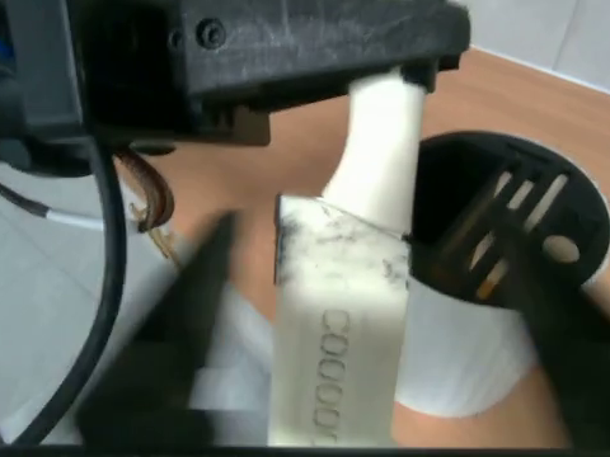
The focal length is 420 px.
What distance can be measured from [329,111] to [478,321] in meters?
0.52

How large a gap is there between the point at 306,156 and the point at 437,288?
0.42 meters

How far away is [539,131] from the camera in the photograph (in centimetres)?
57.1

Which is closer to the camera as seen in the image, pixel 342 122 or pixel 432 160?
pixel 432 160

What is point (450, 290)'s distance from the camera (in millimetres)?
234

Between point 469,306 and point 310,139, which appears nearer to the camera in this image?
point 469,306

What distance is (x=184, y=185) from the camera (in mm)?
622

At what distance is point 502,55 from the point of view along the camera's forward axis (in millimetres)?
661

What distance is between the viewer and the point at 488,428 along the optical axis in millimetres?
359

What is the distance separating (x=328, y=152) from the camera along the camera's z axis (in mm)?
619

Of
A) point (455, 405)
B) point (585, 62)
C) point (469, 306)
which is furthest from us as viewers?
point (585, 62)

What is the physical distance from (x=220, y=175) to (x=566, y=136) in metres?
0.50

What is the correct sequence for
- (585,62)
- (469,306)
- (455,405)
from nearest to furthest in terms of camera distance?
(469,306) → (455,405) → (585,62)

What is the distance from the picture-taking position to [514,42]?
63.4 cm

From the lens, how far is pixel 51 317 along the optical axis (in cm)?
118.2

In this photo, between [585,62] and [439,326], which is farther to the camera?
[585,62]

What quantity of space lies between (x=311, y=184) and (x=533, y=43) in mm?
410

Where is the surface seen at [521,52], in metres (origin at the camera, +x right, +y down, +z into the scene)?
(0.346, -0.281, 0.635)

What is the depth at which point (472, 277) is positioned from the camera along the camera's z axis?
23.6 centimetres

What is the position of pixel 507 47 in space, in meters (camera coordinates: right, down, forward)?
(0.329, -0.294, 0.647)

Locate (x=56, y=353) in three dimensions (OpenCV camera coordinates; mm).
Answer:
(-647, 328, 1131)

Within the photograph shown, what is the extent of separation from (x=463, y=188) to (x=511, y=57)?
1.615 feet

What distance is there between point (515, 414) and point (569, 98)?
48.7cm
